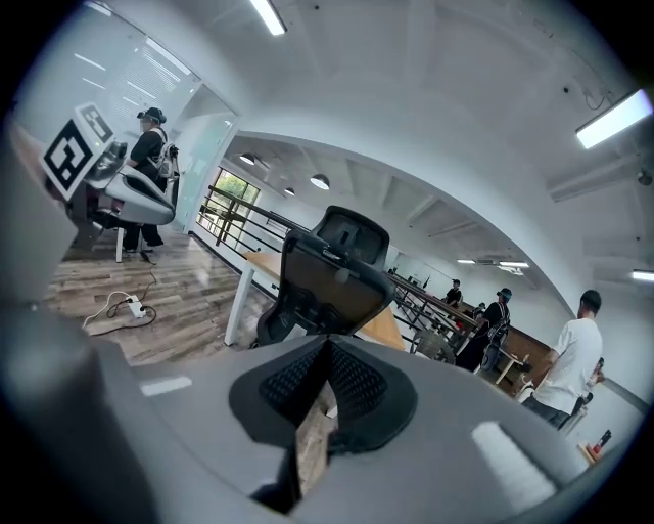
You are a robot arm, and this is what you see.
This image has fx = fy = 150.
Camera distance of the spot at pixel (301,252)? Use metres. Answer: 0.613
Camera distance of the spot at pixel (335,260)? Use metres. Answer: 0.559
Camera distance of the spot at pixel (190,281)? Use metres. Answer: 1.298
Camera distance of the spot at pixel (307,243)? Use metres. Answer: 0.594
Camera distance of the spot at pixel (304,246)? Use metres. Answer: 0.603
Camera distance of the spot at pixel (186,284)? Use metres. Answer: 1.237
